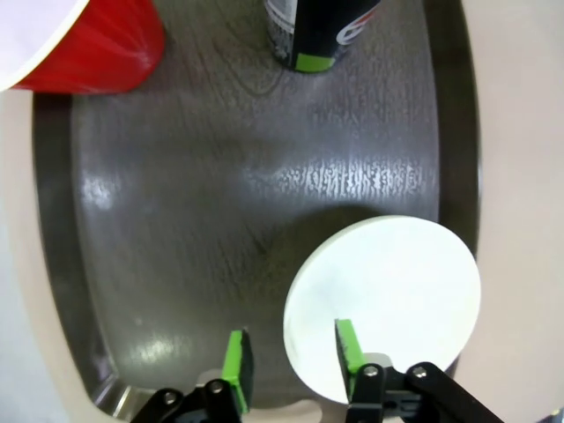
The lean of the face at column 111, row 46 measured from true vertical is 7 degrees.
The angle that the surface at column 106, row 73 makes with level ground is 81 degrees.
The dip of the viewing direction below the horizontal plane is 81 degrees.
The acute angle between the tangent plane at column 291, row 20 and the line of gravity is 2 degrees.
